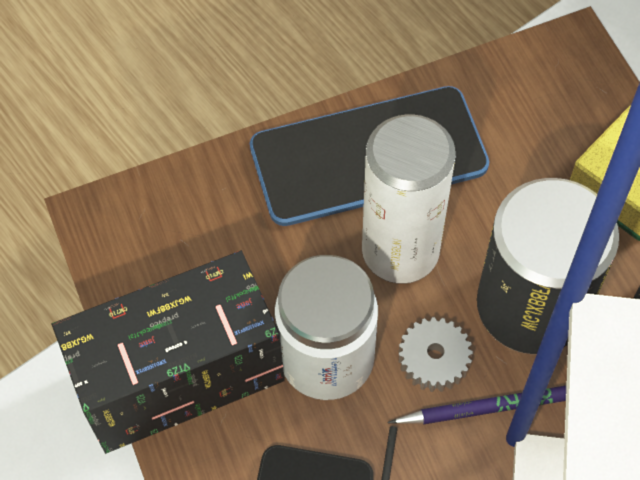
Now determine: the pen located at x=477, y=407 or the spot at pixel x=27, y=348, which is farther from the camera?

spot at pixel x=27, y=348

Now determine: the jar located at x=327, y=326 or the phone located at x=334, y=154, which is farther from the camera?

phone

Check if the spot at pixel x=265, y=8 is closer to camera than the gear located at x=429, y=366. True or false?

false

